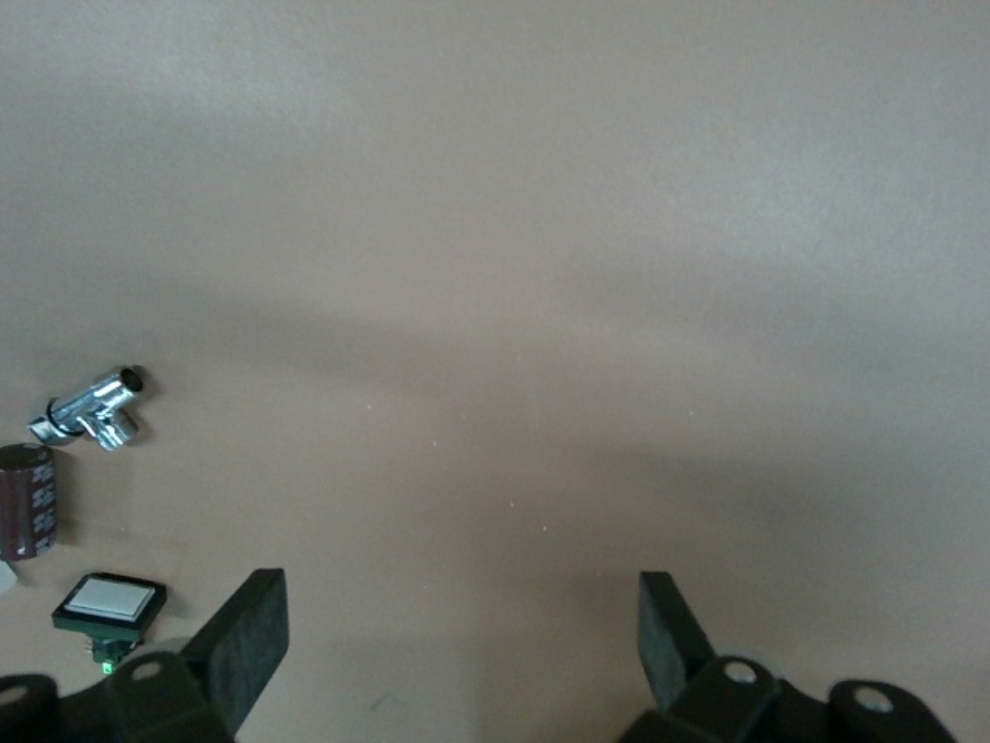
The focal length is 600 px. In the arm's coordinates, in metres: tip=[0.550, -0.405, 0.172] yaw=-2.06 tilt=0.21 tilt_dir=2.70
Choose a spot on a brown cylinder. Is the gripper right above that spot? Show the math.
Brown cylinder: pixel (27, 500)
Going straight down, the gripper lands at: (477, 395)
Offset right in the picture: about -0.252 m
Offset up in the picture: about -0.049 m
Picture right, in the arm's axes = (cos(yaw), sin(yaw)) = (cos(-2.06), sin(-2.06)) = (-0.470, -0.883)
Picture up, in the arm's axes = (-sin(yaw), cos(yaw)) = (0.883, -0.470)
Move = offset right * picture right + offset up * picture up = -0.252 * (-0.470, -0.883) + (-0.049) * (0.883, -0.470) = (0.075, 0.246) m
New position = tip + move = (0.550, -0.405) + (0.075, 0.246) = (0.625, -0.159) m
Length of the move = sqrt(0.075^2 + 0.246^2) = 0.257 m
Lined up (within 0.02 m)? 0.257 >= 0.02, so no
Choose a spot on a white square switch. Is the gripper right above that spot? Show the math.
White square switch: pixel (110, 602)
Going straight down, the gripper lands at: (477, 395)
Offset right in the picture: about -0.222 m
Offset up in the picture: about -0.119 m
Picture right, in the arm's axes = (cos(yaw), sin(yaw)) = (cos(-2.06), sin(-2.06)) = (-0.470, -0.883)
Picture up, in the arm's axes = (-sin(yaw), cos(yaw)) = (0.883, -0.470)
Move = offset right * picture right + offset up * picture up = -0.222 * (-0.470, -0.883) + (-0.119) * (0.883, -0.470) = (-0.001, 0.252) m
New position = tip + move = (0.550, -0.405) + (-0.001, 0.252) = (0.549, -0.153) m
Length of the move = sqrt((-0.001)^2 + 0.252^2) = 0.252 m
Lined up (within 0.02 m)? 0.252 >= 0.02, so no
